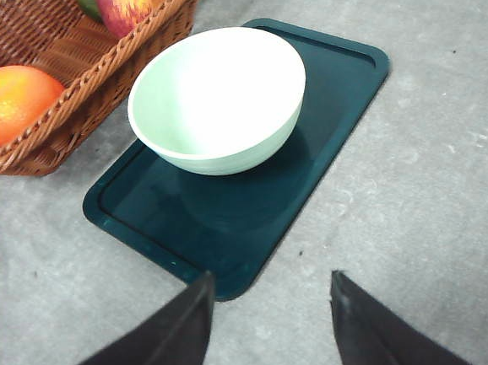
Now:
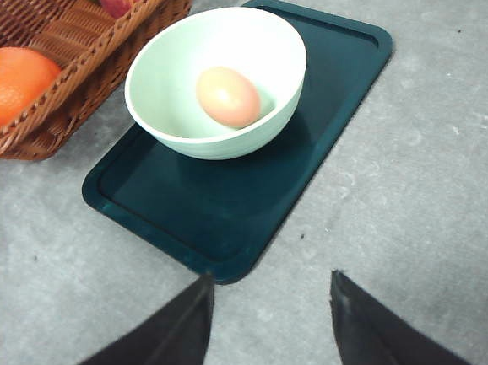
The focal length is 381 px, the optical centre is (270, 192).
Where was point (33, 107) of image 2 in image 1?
[36, 124]
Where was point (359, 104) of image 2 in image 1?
[356, 122]
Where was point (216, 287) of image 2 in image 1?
[215, 302]
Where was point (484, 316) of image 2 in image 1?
[481, 334]
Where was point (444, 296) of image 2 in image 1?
[442, 314]
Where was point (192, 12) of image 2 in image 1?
[193, 32]
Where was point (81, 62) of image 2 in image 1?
[84, 81]
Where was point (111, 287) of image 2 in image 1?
[109, 303]
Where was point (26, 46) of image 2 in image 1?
[30, 64]
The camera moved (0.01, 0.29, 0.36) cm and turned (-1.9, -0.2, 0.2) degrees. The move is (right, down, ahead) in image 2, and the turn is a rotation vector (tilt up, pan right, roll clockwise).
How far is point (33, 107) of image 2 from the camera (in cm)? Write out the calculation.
In image 1: (36, 124)
Lens distortion: small
Without the rotation = (36, 124) rotated by (1.9, 0.2, -0.2) degrees = (36, 112)
Shift in y = 112 − 107 = 5 px, too small to triangulate
Depth by eye ≈ 27.9 cm
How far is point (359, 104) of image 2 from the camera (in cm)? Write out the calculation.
In image 1: (356, 122)
Lens distortion: small
Without the rotation = (356, 122) rotated by (1.9, 0.2, -0.2) degrees = (358, 108)
Shift in y = 108 − 104 = 4 px, too small to triangulate
Depth by eye ≈ 31.4 cm
